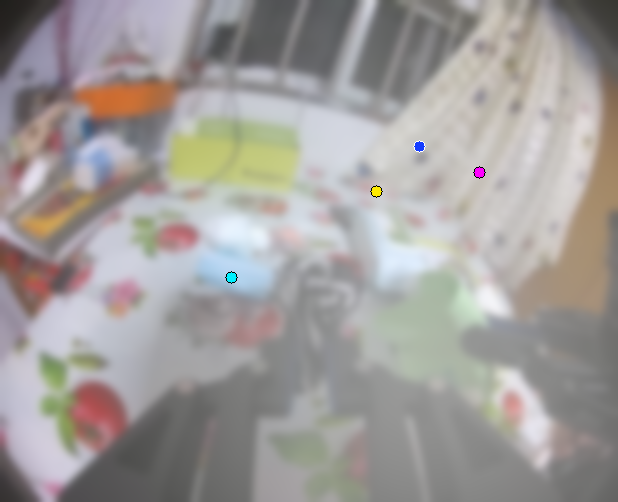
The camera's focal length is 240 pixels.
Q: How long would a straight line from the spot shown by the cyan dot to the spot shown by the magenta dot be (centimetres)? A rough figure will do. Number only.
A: 79
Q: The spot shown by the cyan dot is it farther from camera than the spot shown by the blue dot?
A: no
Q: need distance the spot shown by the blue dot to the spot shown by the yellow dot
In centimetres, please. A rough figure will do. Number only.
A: 19
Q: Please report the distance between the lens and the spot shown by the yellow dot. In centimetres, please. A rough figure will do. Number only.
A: 67
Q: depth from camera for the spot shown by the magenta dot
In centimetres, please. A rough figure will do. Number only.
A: 59
